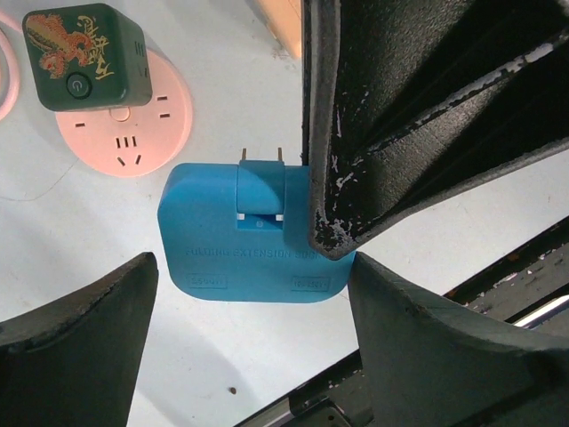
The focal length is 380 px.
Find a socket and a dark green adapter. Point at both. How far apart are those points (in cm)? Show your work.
Socket: at (125, 140), depth ≈ 29.5 cm
Dark green adapter: at (84, 40), depth ≈ 22.0 cm
Offset in the image plane ≈ 4.3 cm
Depth offset = 29.5 − 22.0 = 7.5 cm
Distance = √(offset in the image plane² + depth offset²) = √(4.3² + 7.5²) = 8.6 cm
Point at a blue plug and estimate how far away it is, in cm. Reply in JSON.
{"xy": [232, 208], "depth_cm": 11.8}
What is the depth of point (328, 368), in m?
0.390
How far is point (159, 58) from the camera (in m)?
0.278
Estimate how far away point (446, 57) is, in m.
0.080
